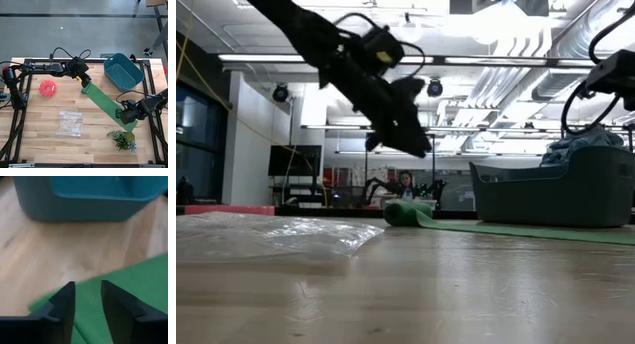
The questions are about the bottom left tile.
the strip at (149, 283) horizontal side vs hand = Right
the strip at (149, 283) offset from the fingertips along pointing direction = 14.7 cm
